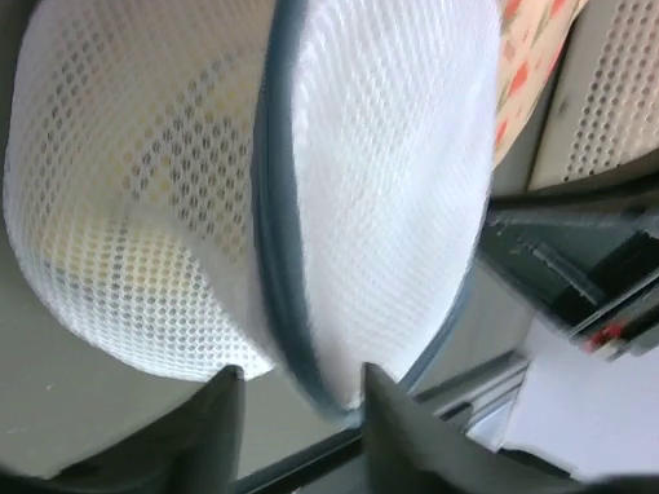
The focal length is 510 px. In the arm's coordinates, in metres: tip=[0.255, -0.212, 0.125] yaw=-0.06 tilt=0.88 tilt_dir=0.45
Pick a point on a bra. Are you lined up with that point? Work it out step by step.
Bra: pixel (180, 141)
Where the gripper would land if lowered straight down: (299, 374)
Error right in the image ≈ -0.007 m
Error up in the image ≈ 0.064 m
Image right, in the arm's axes = (cos(yaw), sin(yaw)) = (cos(-0.06), sin(-0.06)) = (0.998, -0.060)
Image up, in the arm's axes = (-sin(yaw), cos(yaw)) = (0.060, 0.998)
Move = error right × image right + error up × image up = -0.007 × (0.998, -0.060) + 0.064 × (0.060, 0.998) = (-0.003, 0.064) m
Target = tip + move = (0.255, -0.212) + (-0.003, 0.064) = (0.252, -0.148) m
Length of the move = √((-0.003)² + 0.064²) = 0.064 m
Lined up (within 0.02 m)? 0.064 ≥ 0.02, so no
